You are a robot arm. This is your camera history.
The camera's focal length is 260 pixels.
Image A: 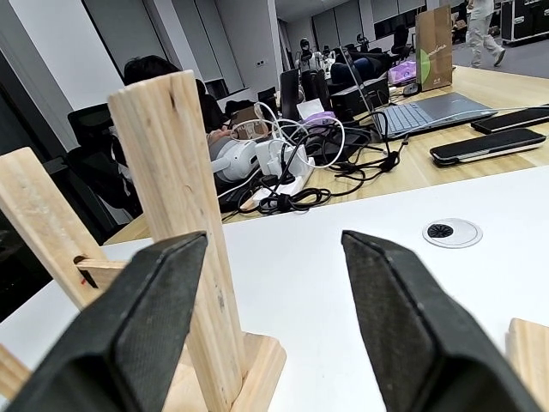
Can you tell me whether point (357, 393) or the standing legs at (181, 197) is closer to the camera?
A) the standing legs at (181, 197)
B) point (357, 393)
A
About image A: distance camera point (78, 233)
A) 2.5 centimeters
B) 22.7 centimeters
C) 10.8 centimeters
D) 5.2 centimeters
B
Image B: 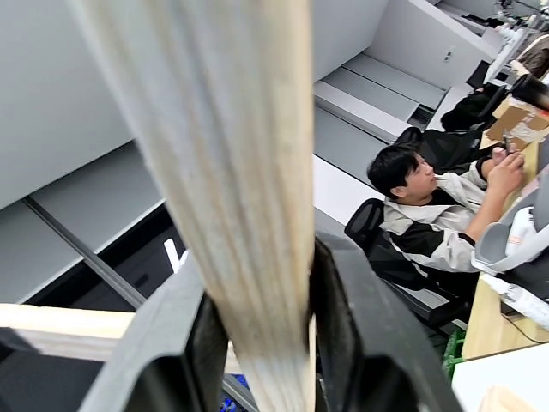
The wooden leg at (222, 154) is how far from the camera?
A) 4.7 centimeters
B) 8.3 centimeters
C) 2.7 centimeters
A
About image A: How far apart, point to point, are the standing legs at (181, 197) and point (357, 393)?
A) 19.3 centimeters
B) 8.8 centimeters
A
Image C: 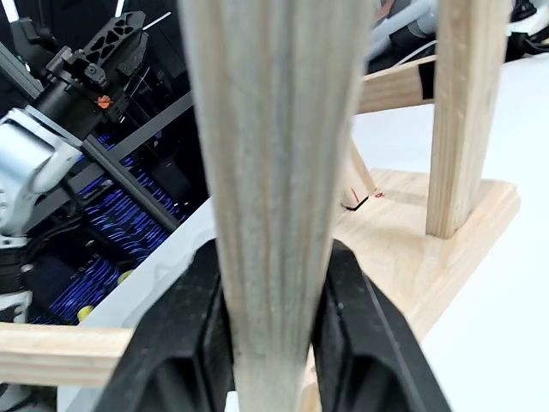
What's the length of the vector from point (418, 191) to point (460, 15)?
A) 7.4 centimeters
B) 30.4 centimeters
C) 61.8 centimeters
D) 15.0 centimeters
D
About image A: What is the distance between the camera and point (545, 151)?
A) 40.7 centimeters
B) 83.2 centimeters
A
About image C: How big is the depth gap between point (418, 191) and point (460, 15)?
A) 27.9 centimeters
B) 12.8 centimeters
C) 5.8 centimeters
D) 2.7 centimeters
B
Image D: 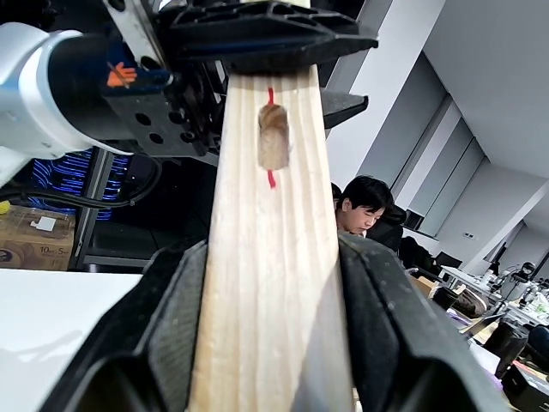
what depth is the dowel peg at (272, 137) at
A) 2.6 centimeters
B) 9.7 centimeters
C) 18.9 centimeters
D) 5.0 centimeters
B
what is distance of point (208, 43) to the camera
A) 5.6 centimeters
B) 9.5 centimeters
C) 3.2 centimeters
B
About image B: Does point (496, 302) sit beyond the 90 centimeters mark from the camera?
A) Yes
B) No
B
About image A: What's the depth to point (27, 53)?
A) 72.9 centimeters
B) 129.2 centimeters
B
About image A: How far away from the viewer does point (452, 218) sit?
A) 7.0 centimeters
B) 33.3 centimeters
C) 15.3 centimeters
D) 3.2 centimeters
B
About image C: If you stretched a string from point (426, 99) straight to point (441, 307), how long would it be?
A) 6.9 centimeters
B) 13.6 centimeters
B
